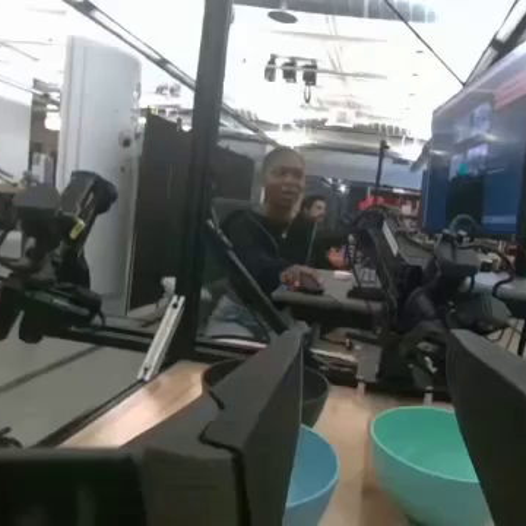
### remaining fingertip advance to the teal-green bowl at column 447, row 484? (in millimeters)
204

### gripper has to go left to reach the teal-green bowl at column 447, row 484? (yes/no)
no

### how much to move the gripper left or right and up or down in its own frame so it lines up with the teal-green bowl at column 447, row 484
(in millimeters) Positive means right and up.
85, -248

